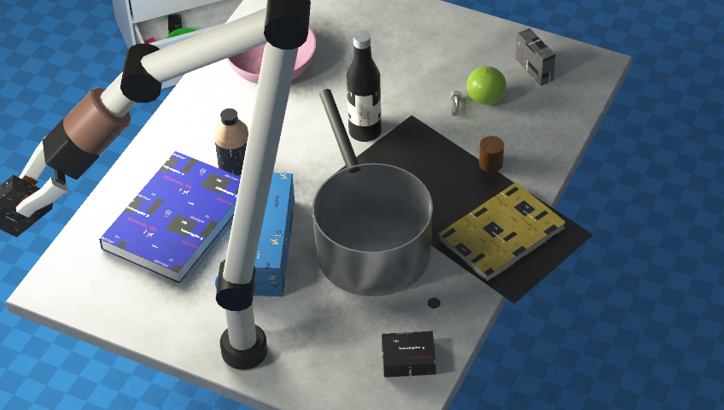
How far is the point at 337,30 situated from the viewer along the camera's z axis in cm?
318.3

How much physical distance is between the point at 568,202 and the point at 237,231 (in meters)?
1.532

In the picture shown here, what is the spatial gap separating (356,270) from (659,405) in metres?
1.007

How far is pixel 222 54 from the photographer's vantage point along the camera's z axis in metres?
2.188

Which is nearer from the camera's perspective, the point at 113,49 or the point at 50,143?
the point at 50,143

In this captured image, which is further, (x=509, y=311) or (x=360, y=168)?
(x=509, y=311)

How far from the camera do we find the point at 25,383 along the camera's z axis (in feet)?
11.454

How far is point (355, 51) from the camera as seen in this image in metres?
2.843

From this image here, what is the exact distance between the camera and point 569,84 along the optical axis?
3.065m

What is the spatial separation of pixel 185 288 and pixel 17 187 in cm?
46.8

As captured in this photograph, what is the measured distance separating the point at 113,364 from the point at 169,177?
76.3 cm

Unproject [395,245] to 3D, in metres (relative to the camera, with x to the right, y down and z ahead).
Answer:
(0.058, 0.069, 2.807)

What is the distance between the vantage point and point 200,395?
11.355 ft

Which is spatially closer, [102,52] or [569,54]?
[569,54]

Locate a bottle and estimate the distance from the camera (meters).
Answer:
[230, 142], 2.849 meters

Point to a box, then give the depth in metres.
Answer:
(535, 56), 3.037 metres

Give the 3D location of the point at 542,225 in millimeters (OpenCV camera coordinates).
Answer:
(309, 36, 2811)

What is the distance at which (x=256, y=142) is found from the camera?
2274mm

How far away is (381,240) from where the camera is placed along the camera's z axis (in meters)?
2.815
